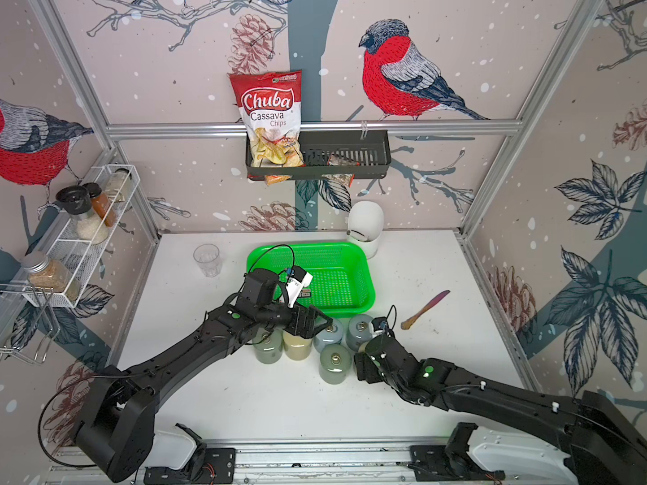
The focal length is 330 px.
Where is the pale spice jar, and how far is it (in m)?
(117, 187), 0.851 m
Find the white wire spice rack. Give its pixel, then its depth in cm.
(115, 185), 85.4 cm
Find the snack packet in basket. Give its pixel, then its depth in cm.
(333, 160), 92.5 cm
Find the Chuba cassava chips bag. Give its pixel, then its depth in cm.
(275, 139), 87.3 cm
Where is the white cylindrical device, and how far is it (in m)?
(366, 218), 1.091 m
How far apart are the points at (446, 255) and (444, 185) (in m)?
0.248
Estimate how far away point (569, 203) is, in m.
0.800
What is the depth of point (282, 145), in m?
0.885
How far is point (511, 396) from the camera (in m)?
0.503
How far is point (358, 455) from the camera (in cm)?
76.4
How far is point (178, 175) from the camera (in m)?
1.098
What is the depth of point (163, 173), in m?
1.089
